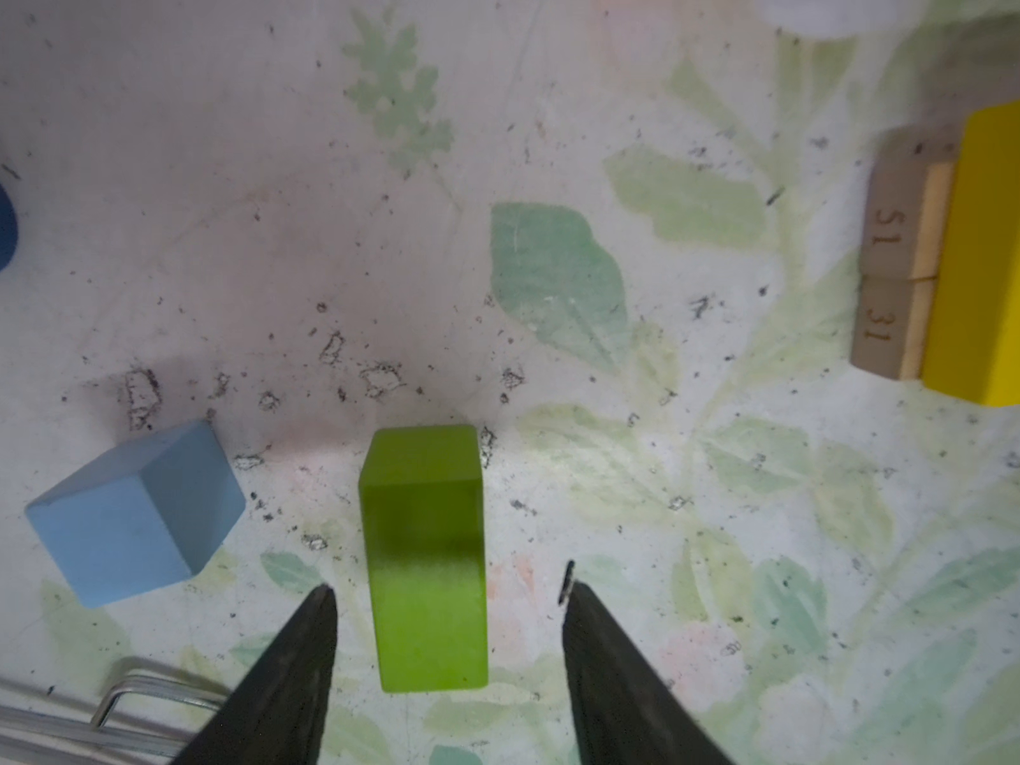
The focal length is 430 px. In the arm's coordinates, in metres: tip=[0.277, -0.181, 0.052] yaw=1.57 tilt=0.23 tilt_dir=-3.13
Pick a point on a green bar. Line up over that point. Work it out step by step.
Green bar: at (422, 550)
Spot straight below the gripper: (448, 568)
Offset right in the picture ≈ -0.007 m
Offset up in the picture ≈ 0.005 m
Picture right, in the arm's axes = (cos(yaw), sin(yaw)) = (cos(1.57), sin(1.57)) = (0.001, 1.000)
Picture up, in the arm's axes = (-sin(yaw), cos(yaw)) = (-1.000, 0.001)
Move = offset right · picture right + offset up · picture up = -0.007 · (0.001, 1.000) + 0.005 · (-1.000, 0.001) = (-0.005, -0.007) m
Goal = tip + move = (0.277, -0.181) + (-0.005, -0.007) = (0.272, -0.188) m
Distance to move = √((-0.005)² + (-0.007)²) = 0.009 m
Lined up to begin with (within 0.02 m)? 0.009 < 0.02, so yes
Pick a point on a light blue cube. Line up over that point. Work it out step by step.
Light blue cube: at (134, 514)
Spot straight below the gripper: (448, 568)
Offset right in the picture ≈ -0.074 m
Offset up in the picture ≈ 0.016 m
Picture right, in the arm's axes = (cos(yaw), sin(yaw)) = (cos(1.57), sin(1.57)) = (0.001, 1.000)
Picture up, in the arm's axes = (-sin(yaw), cos(yaw)) = (-1.000, 0.001)
Move = offset right · picture right + offset up · picture up = -0.074 · (0.001, 1.000) + 0.016 · (-1.000, 0.001) = (-0.016, -0.074) m
Goal = tip + move = (0.277, -0.181) + (-0.016, -0.074) = (0.261, -0.255) m
Distance to move = √((-0.016)² + (-0.074)²) = 0.076 m
Lined up to begin with (within 0.02 m)? 0.076 ≥ 0.02, so no
